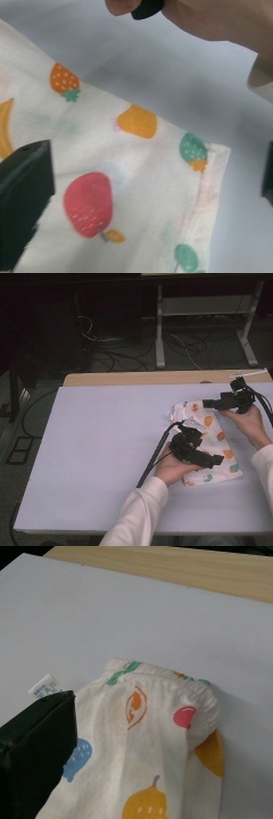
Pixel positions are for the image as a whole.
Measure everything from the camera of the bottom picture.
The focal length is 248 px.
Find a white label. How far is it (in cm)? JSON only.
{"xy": [46, 686], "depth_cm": 18.6}
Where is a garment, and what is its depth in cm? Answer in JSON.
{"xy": [163, 717], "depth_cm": 12.6}
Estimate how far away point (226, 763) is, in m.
0.15
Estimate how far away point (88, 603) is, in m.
0.31
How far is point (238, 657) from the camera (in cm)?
19.2
